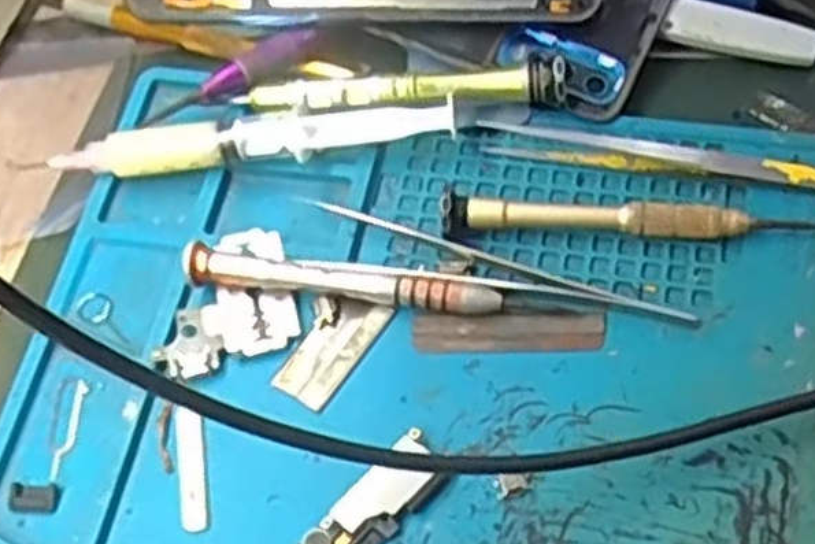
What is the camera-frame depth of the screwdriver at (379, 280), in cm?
29.6
